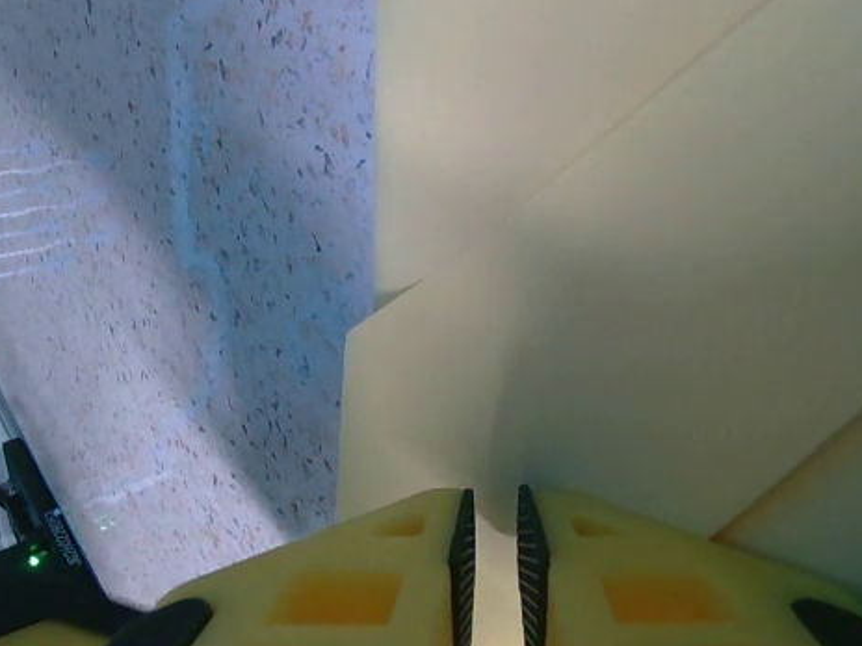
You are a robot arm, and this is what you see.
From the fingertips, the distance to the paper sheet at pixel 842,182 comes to 6 centimeters.
